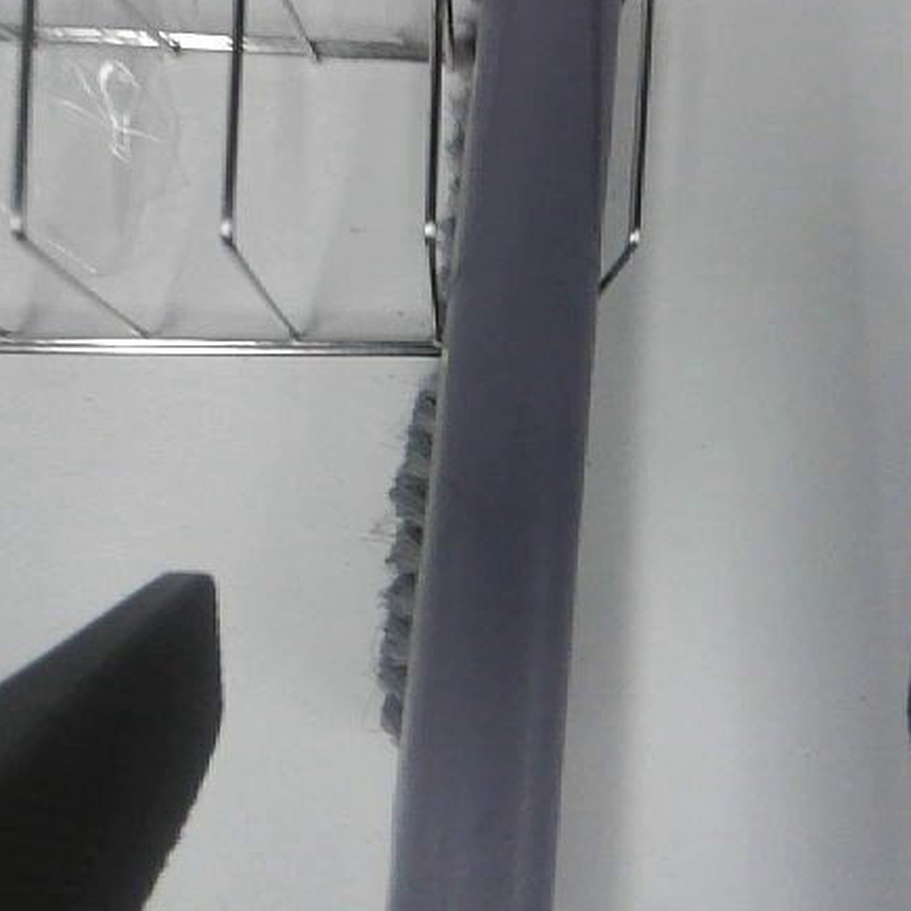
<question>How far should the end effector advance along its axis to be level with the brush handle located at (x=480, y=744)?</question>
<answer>0.050 m ahead.</answer>
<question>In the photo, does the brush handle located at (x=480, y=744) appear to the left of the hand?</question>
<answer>yes</answer>
